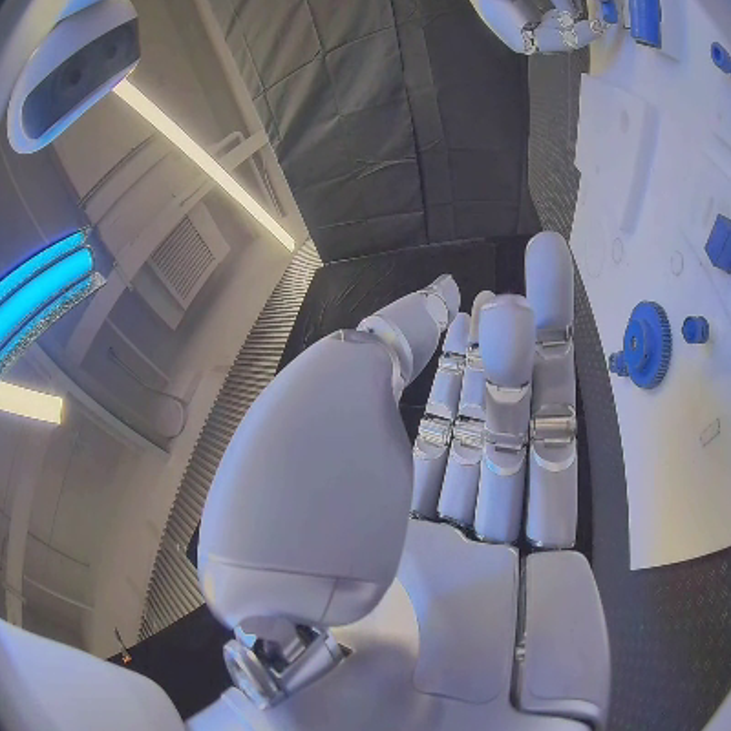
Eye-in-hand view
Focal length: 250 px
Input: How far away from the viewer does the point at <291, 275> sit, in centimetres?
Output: 177.3 cm
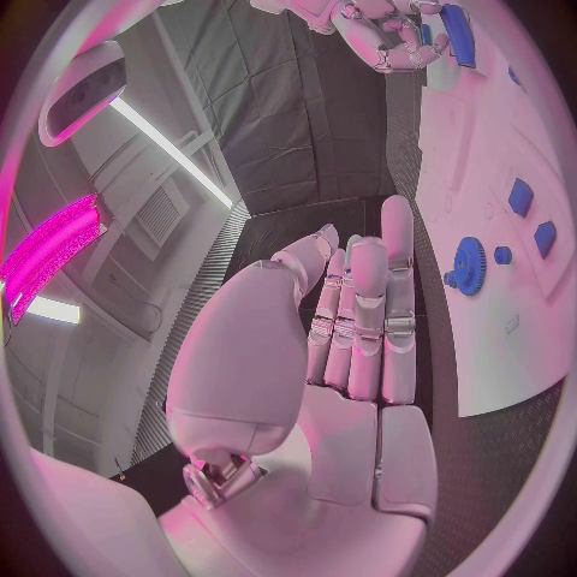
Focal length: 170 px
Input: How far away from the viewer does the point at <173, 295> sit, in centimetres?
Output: 139.4 cm
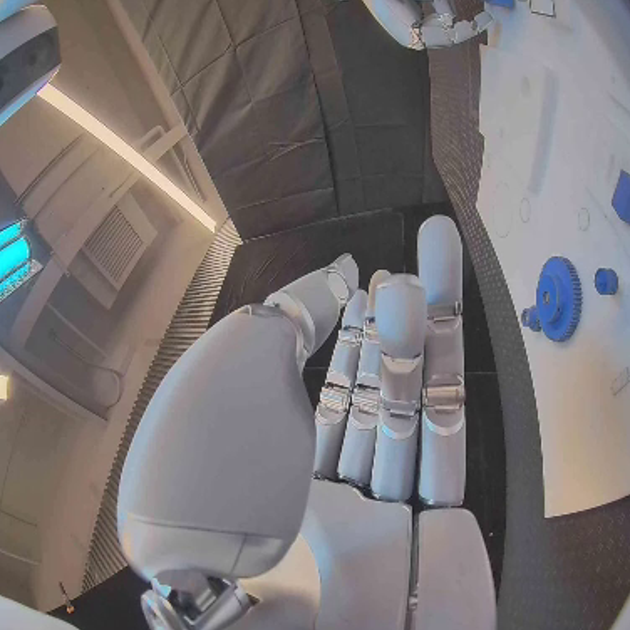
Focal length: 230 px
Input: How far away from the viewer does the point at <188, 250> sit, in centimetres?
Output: 181.8 cm
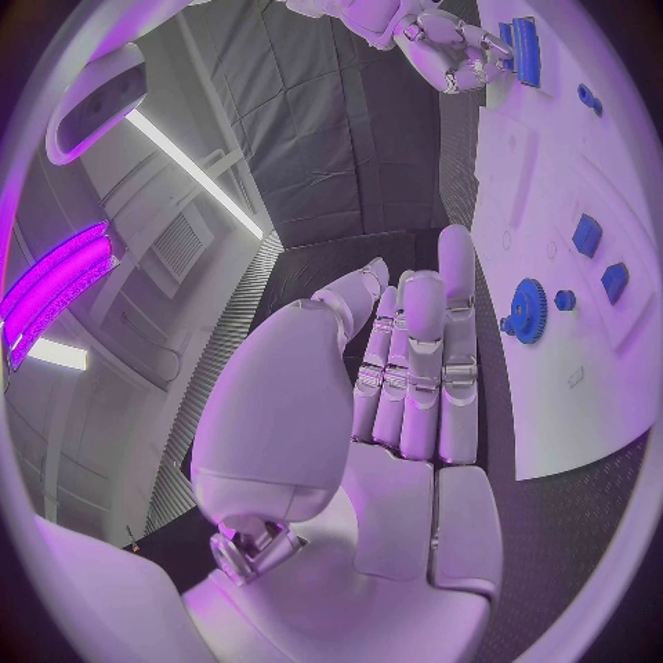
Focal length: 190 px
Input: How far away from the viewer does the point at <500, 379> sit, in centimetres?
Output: 20.9 cm
